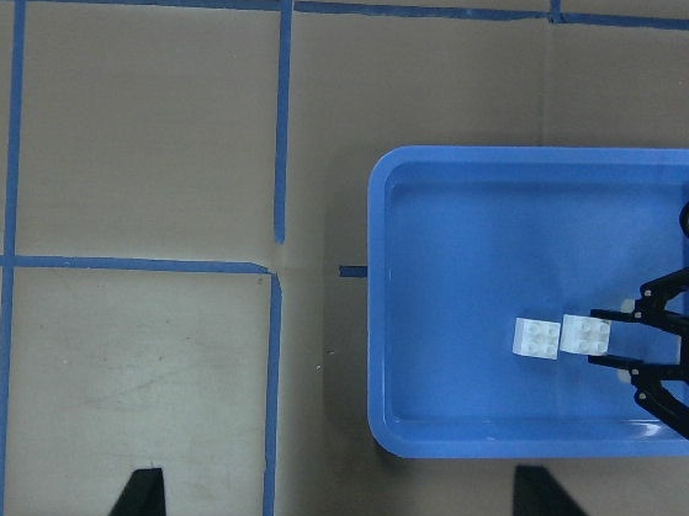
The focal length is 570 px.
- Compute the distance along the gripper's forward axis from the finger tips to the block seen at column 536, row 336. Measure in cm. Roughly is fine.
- about 33 centimetres
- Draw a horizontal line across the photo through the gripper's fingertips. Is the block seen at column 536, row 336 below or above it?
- above
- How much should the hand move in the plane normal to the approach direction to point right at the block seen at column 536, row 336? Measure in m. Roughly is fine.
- right: 0.20 metres, down: 0.04 metres
